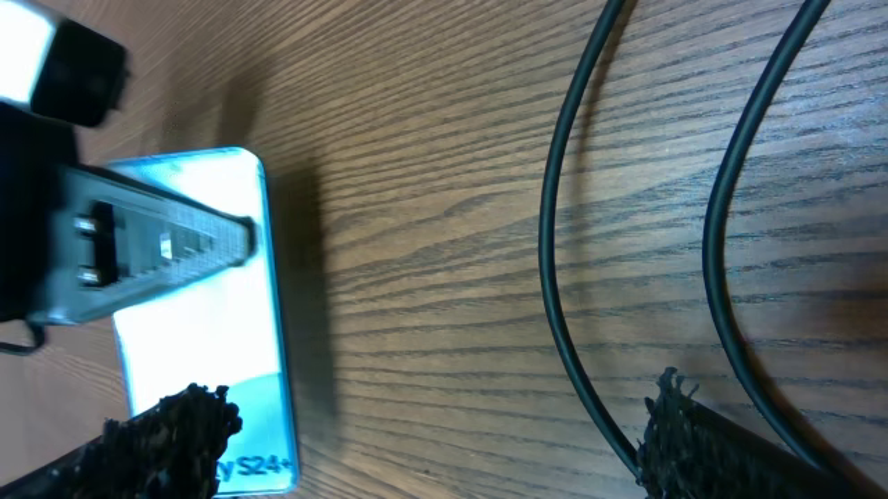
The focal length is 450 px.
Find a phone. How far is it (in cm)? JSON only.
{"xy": [201, 334], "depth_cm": 20.1}
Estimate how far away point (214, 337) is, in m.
0.201
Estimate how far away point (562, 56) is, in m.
0.148
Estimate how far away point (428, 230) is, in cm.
18.8
